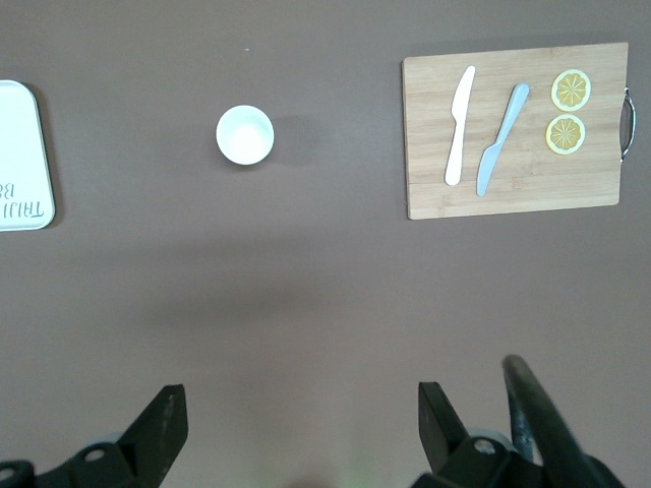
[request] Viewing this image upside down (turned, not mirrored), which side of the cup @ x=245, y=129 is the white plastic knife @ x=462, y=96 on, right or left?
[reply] left
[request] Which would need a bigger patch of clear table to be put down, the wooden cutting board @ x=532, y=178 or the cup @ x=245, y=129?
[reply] the wooden cutting board
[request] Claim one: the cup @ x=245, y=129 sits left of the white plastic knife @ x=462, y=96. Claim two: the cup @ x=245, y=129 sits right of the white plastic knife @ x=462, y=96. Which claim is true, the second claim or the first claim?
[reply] the first claim
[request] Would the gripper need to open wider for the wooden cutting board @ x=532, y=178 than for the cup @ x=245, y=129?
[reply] yes
